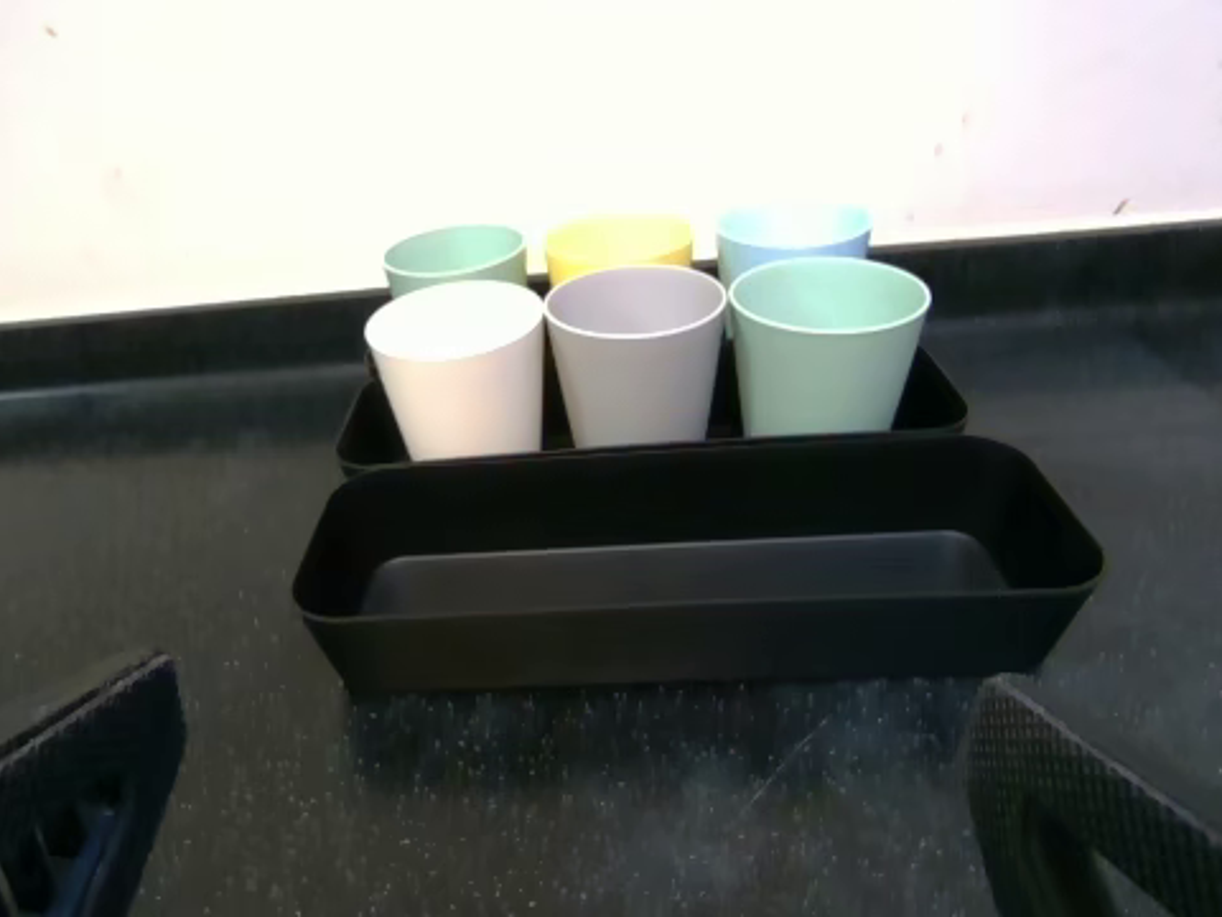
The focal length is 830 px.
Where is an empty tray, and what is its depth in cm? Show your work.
Pixel: (701, 648)
Edges: (298, 569), (1103, 562)
Apparent size = √((1103 - 298)² + (569 - 562)²) = 805 px
Actual size ≈ 26.2 cm
Distance = focal length × actual size / apparent size = 830 × 26.2 / 805 = 27.0 cm
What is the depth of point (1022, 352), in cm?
43.1
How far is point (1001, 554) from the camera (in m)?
0.302
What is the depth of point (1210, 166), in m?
0.430
